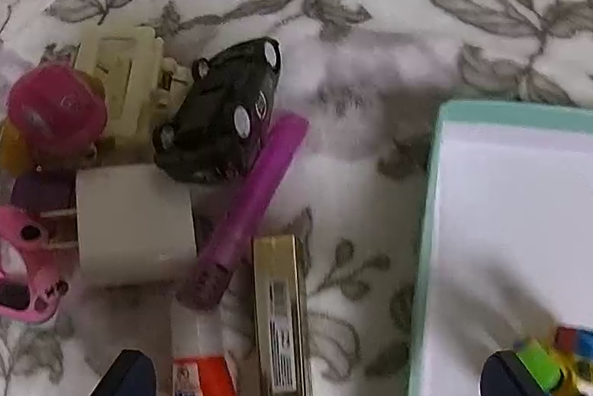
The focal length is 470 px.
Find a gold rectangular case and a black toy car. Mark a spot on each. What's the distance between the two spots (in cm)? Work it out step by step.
Gold rectangular case: pixel (285, 355), depth ≈ 14.7 cm
Black toy car: pixel (222, 114), depth ≈ 14.9 cm
Difference in the image plane ≈ 8.1 cm
Depth difference = 14.9 − 14.7 = 0.2 cm
Total distance = √(difference in the image plane² + depth difference²) = √(8.1² + 0.2²) = 8.1 cm
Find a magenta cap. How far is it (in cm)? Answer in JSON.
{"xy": [54, 118], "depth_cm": 13.1}
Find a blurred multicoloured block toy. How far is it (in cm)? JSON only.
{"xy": [584, 370], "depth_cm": 11.4}
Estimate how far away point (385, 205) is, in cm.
17.2
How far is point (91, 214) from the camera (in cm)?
14.7
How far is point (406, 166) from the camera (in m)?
0.174
